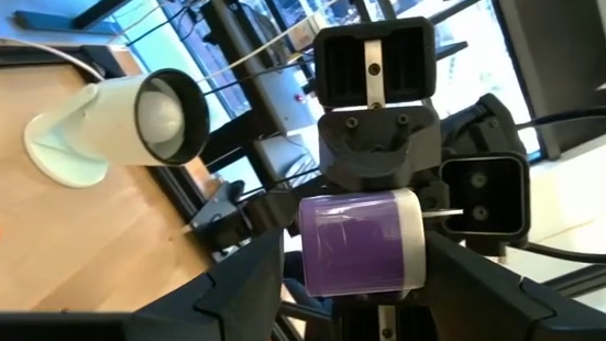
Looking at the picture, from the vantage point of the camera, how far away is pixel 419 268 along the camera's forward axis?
0.094 meters

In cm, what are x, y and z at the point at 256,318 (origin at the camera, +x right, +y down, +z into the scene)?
(-1.0, 3.3, 7.7)

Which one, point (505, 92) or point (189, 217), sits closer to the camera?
point (189, 217)

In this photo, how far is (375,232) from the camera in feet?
0.312

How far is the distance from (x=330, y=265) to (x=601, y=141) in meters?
4.069

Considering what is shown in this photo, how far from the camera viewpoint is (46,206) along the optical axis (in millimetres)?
413

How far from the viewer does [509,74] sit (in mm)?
3105

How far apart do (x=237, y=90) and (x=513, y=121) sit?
84.8 centimetres

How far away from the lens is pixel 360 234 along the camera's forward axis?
0.096m

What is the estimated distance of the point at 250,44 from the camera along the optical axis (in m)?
0.982

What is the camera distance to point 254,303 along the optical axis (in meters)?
0.075

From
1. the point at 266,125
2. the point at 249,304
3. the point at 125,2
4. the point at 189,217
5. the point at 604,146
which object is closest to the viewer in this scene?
the point at 249,304

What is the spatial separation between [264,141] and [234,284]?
955mm

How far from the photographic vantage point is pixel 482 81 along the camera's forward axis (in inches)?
125.14

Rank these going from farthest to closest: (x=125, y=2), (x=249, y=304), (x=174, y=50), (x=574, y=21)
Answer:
(x=574, y=21) > (x=174, y=50) > (x=125, y=2) > (x=249, y=304)

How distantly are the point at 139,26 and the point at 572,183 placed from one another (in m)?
3.605

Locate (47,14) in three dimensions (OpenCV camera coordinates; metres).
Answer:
(-1.309, -0.798, 1.897)

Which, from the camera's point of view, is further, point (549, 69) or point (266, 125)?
point (549, 69)

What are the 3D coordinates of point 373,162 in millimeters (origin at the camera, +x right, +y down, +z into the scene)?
(27, -3, 133)

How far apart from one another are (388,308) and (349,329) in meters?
0.028

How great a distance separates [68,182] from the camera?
0.447 meters

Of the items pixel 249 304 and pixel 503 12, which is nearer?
pixel 249 304

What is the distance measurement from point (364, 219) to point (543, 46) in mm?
3628
